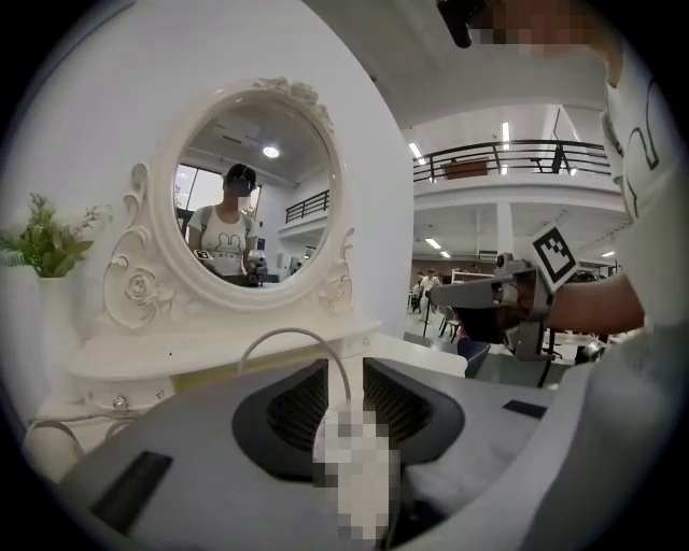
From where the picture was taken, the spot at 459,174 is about 255.6 centimetres away.
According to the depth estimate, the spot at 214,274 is 28.7 centimetres from the camera.
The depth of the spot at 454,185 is 246.6 centimetres.
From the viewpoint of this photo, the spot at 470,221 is 312.4 centimetres away.
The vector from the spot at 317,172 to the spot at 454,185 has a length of 317.3 centimetres.
